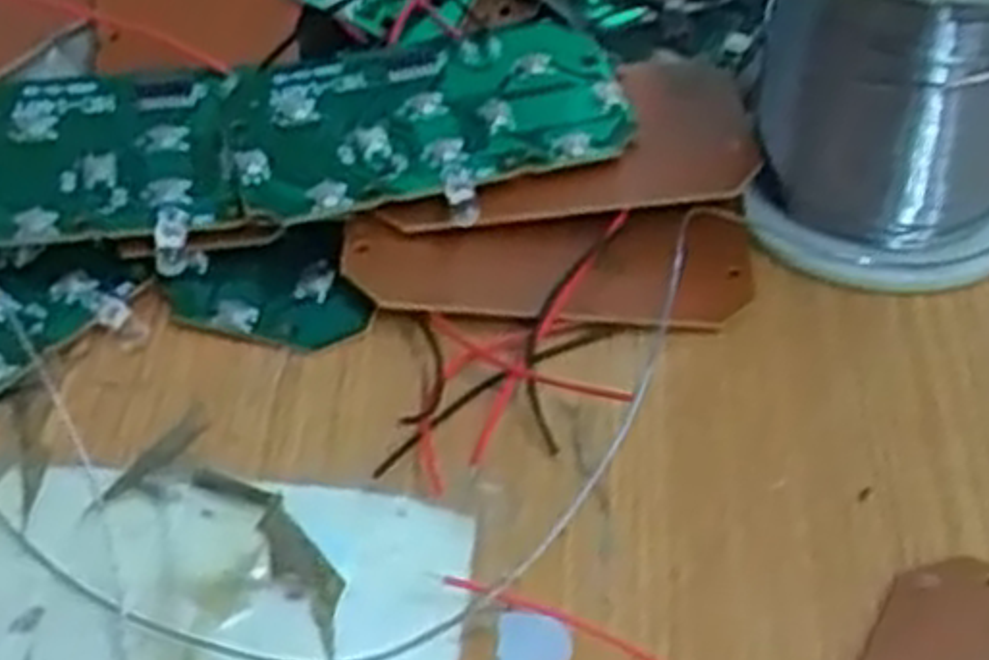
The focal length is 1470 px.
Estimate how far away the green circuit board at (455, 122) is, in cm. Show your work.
Edge pixels: (231, 163), (624, 91)
Real size ≈ 7.5 cm
Apparent size = √((624 − 231)² + (163 − 91)²) = 400 px
Depth = focal length × real size ÷ apparent size = 1470 × 7.5 ÷ 400 = 27.6 cm
